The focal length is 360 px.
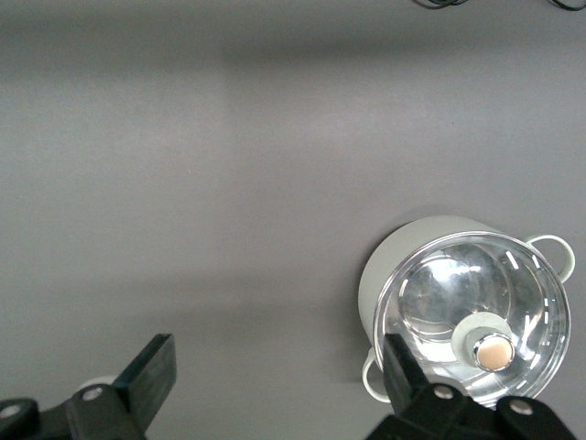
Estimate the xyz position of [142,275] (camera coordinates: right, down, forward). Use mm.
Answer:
(-249, 88, 574)

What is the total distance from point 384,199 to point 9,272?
62.0 cm

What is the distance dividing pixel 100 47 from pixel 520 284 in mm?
698

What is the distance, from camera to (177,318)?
1.913ft

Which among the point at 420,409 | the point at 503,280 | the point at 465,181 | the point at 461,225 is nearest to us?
the point at 420,409

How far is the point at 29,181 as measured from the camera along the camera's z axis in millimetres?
556

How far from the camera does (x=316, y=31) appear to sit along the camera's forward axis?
0.52 metres

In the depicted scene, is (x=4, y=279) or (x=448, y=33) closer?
(x=448, y=33)

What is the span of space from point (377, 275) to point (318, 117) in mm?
248

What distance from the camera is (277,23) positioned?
0.52 meters

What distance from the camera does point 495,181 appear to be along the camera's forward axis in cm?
54.3

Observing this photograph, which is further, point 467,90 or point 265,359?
point 265,359

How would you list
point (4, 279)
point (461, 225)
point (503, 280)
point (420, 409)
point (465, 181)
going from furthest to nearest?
point (4, 279), point (465, 181), point (503, 280), point (461, 225), point (420, 409)

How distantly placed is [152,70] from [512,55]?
536 millimetres

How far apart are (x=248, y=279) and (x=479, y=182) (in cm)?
39.1

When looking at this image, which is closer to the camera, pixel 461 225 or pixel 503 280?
pixel 461 225

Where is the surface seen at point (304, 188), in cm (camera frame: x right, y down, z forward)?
(1.4, -5.1, 55.0)

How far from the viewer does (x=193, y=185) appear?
0.55 m

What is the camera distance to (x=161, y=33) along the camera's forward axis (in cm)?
52.3

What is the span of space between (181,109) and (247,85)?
0.11 meters

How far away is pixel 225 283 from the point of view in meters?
0.57

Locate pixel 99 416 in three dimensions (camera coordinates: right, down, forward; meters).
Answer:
(-0.054, 0.054, 0.097)

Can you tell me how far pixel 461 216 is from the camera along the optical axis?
551 mm
